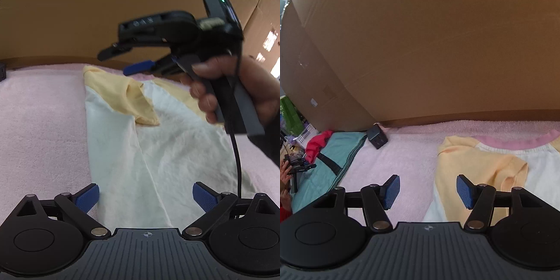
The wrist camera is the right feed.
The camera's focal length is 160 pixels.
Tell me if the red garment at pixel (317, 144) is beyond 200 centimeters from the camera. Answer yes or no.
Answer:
no
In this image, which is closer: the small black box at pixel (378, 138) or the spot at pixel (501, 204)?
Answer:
Going with the spot at pixel (501, 204).
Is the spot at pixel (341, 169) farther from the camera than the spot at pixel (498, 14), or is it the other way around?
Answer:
The spot at pixel (341, 169) is deeper.
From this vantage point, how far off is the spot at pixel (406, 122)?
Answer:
It's roughly 39.4 centimeters from the lens.
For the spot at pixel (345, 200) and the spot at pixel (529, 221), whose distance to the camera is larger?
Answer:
The spot at pixel (345, 200) is further away.
